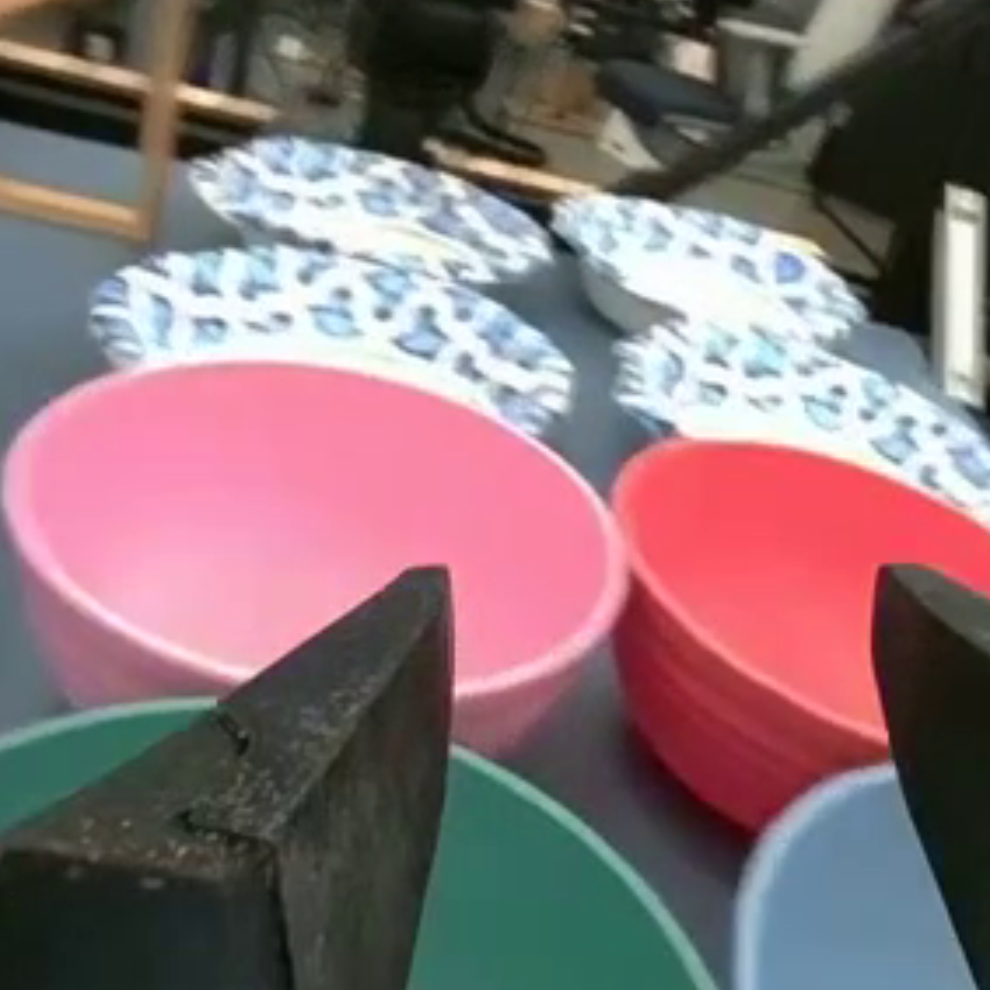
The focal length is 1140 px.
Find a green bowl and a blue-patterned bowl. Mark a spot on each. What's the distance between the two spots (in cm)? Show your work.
Green bowl: pixel (557, 956), depth ≈ 21.2 cm
Blue-patterned bowl: pixel (278, 302), depth ≈ 49.3 cm
Difference in the image plane ≈ 19.6 cm
Depth difference = 49.3 - 21.2 = 28.1 cm
Straight-line distance = sqrt(difference in the image plane^2 + depth difference^2) = sqrt(19.6^2 + 28.1^2) = 34.3 cm
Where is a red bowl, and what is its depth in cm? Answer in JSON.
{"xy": [767, 529], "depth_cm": 38.2}
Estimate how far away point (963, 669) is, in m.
0.09
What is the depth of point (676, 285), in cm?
70.2
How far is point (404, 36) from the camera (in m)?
0.57
